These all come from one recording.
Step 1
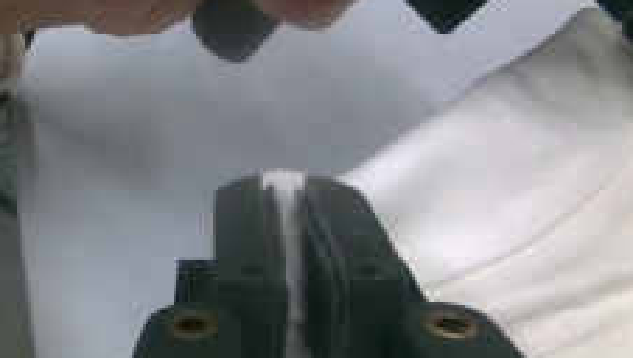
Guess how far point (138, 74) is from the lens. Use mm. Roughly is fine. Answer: 274
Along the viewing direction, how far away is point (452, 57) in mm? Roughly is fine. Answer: 274
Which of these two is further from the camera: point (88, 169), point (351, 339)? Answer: point (88, 169)
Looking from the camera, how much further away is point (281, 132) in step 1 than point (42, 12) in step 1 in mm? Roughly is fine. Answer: 84
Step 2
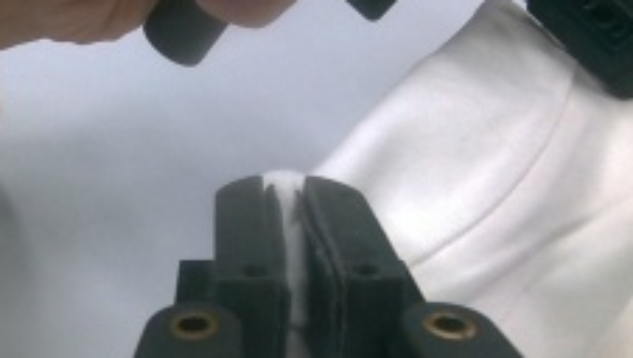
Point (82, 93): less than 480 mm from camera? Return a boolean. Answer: True
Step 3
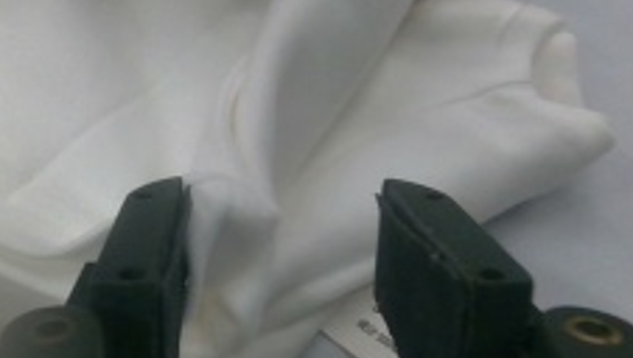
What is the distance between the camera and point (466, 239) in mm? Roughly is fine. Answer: 82
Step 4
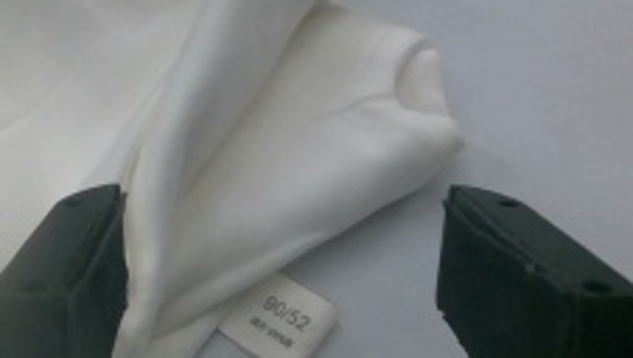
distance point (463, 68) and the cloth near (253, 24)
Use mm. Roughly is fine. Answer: 86
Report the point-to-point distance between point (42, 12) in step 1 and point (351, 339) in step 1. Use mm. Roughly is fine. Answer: 137
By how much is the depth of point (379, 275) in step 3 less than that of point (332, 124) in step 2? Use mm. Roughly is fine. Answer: 210
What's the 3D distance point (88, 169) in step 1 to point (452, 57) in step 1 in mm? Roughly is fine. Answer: 162
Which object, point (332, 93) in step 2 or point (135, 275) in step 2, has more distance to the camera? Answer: point (332, 93) in step 2
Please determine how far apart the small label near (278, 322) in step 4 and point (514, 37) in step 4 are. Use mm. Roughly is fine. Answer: 132
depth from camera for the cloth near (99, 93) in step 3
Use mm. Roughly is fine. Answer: 154
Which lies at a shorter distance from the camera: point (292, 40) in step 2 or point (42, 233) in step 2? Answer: point (42, 233) in step 2
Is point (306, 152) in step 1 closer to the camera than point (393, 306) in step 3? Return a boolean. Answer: False
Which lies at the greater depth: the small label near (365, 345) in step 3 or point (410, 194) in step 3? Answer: small label near (365, 345) in step 3
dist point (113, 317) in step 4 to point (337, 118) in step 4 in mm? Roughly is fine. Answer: 101
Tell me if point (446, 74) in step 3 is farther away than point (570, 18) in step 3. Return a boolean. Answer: False
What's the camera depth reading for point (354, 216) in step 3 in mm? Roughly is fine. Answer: 128
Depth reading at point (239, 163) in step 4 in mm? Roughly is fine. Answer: 161
